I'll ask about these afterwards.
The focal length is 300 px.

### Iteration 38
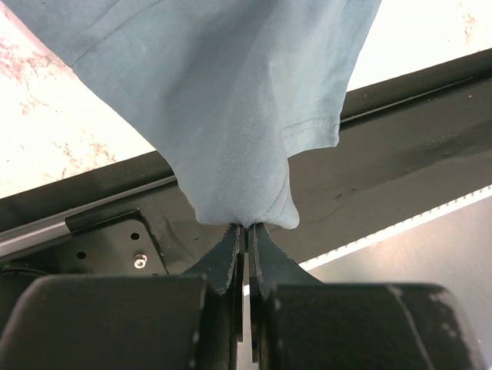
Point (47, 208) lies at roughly 214 millimeters from the camera.
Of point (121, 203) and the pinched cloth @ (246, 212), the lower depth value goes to the pinched cloth @ (246, 212).

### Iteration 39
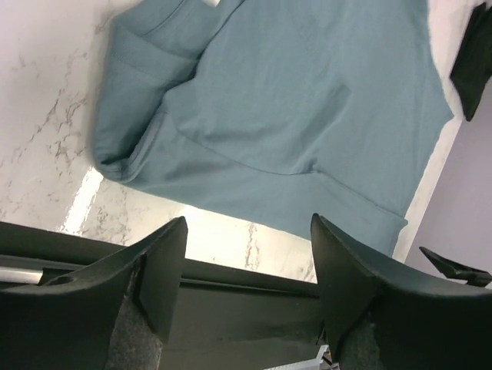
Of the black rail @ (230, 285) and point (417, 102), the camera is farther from point (417, 102).
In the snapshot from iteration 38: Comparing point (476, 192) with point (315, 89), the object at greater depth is point (476, 192).
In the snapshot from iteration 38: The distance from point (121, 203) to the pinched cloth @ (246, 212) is 128 millimeters.
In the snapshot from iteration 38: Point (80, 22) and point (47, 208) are 127 millimeters apart.
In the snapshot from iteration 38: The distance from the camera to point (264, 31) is 182 millimeters.
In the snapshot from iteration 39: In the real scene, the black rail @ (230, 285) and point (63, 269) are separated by 186 millimeters, point to point.
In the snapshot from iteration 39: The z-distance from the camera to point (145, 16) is 215 millimeters.
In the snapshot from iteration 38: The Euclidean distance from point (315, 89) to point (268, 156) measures 101 millimeters.
